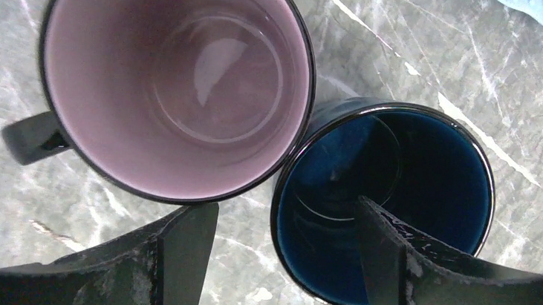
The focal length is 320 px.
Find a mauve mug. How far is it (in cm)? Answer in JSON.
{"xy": [178, 65], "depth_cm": 18.1}
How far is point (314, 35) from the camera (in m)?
0.186
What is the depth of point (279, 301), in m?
0.231
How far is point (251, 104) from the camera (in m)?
0.192
